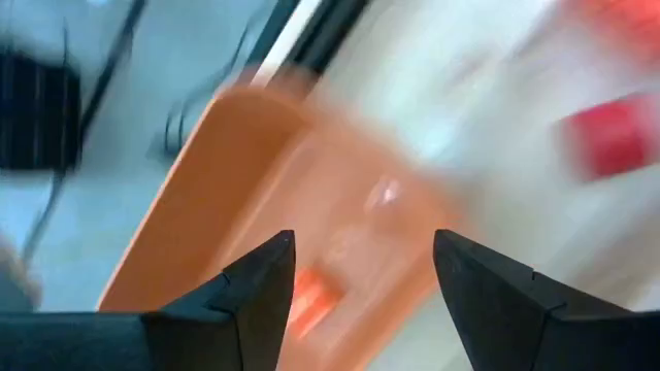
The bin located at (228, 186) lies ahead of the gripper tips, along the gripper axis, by 100mm.
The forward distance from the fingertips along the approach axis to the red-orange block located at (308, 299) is 95mm.
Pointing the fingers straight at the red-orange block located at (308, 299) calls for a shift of 27mm to the left and 97mm down.
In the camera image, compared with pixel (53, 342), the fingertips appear higher.
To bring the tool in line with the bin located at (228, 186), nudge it left.
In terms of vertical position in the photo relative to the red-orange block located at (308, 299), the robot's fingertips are further up.
